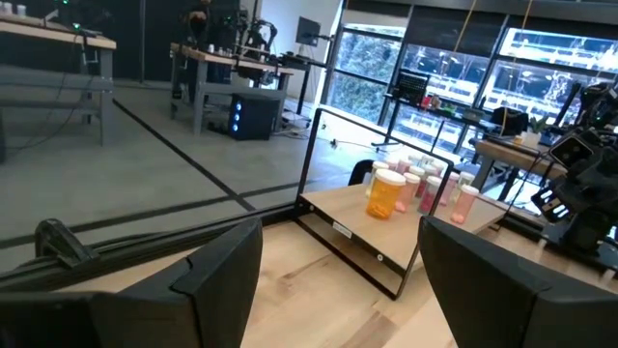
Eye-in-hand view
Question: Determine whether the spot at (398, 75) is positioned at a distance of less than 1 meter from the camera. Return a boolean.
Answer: false

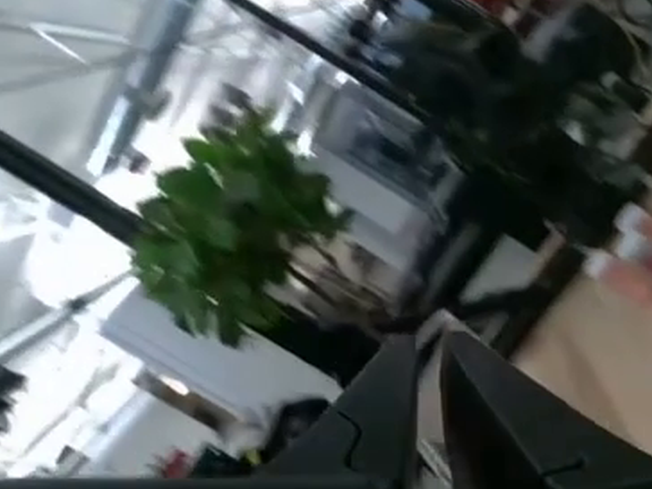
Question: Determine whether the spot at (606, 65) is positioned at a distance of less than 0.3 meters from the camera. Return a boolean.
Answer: false

